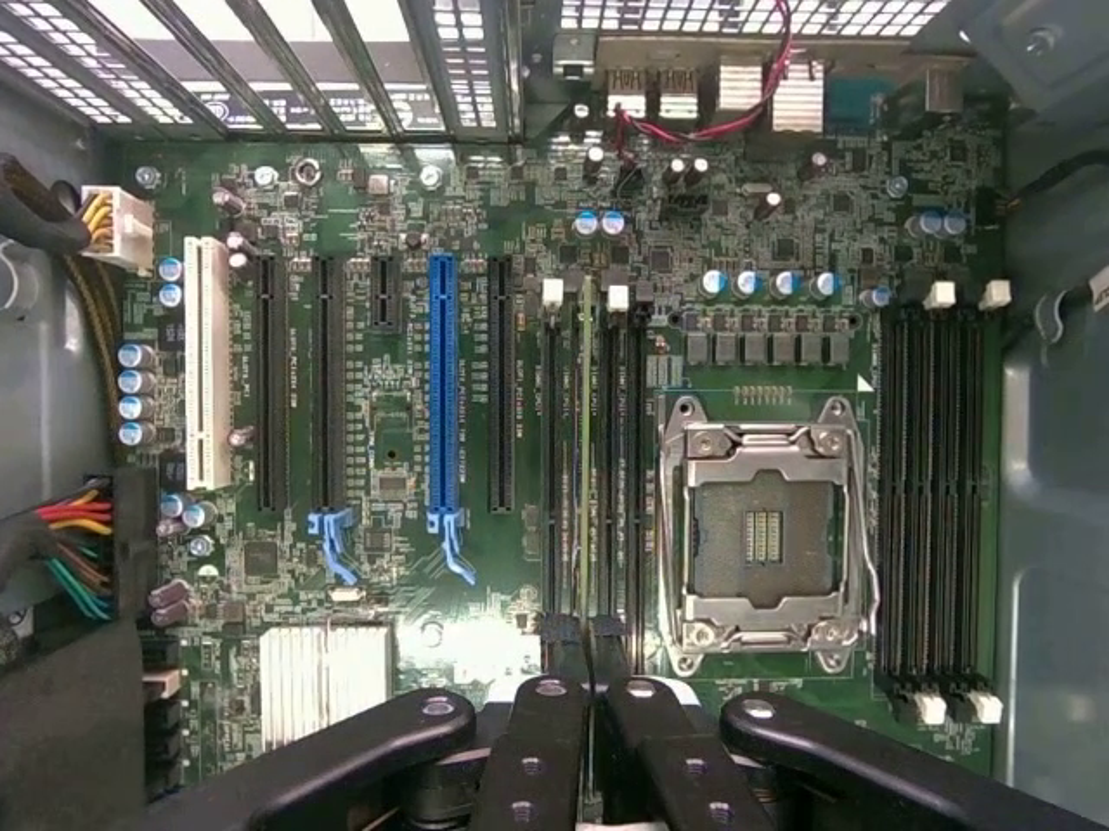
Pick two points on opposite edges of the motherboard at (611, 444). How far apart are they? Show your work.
Actual span ≈ 32.2 cm
Endpoints: (129, 453), (998, 437)
Apparent span = sqrt((998 - 129)^2 + (453 - 437)^2) = 869 px
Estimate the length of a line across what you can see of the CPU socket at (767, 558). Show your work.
Actual span ≈ 8.4 cm
Endpoints: (764, 423), (769, 649)
Apparent span = sqrt((769 - 764)^2 + (649 - 423)^2) = 226 px
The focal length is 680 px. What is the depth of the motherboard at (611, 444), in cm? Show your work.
Distance = focal length * actual span / apparent span = 680 * 32.2 / 869 = 25.2 cm
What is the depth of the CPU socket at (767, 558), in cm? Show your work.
Distance = focal length * actual span / apparent span = 680 * 8.4 / 226 = 25.3 cm
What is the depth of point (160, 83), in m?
0.203
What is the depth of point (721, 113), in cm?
22.5
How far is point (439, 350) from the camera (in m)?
0.241
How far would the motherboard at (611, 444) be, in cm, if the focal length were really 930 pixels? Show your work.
Distance = focal length * actual span / apparent span = 930 * 32.2 / 869 = 34.5 cm
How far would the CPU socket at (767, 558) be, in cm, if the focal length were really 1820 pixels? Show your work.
Distance = focal length * actual span / apparent span = 1820 * 8.4 / 226 = 67.6 cm
